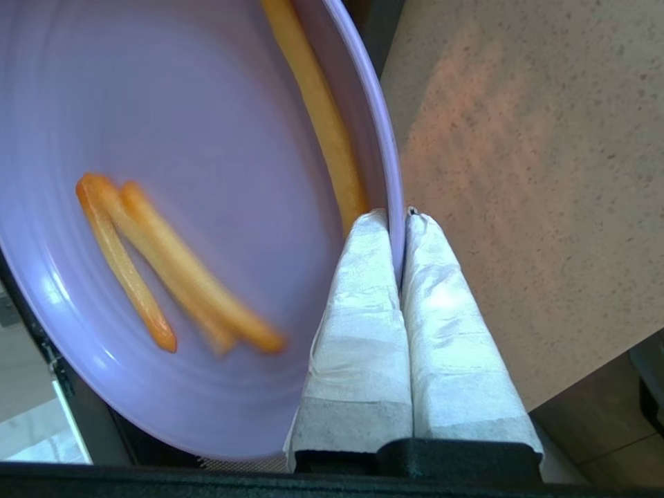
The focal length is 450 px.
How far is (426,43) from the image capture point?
1.013ft

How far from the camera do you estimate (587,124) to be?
0.809 feet

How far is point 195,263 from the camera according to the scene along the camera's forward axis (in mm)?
193

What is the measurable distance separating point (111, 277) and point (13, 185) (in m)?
0.06

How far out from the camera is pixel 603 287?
0.27 metres

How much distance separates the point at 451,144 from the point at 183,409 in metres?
0.25

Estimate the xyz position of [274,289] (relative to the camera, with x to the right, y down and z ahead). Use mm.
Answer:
(-23, 16, 179)

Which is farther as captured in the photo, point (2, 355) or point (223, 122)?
point (2, 355)

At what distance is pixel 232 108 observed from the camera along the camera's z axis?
0.17 meters

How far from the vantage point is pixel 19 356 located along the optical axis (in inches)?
34.42

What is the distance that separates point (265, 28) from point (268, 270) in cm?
8.7

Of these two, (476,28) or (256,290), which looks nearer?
(256,290)

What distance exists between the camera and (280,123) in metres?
0.16

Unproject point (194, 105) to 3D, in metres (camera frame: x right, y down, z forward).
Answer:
(-0.053, -0.055, 0.174)

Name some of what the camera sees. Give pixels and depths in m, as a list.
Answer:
- plate (182,138): 0.182 m

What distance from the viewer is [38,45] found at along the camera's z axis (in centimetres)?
17.7

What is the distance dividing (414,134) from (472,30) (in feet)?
0.28

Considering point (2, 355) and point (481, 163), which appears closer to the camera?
point (481, 163)
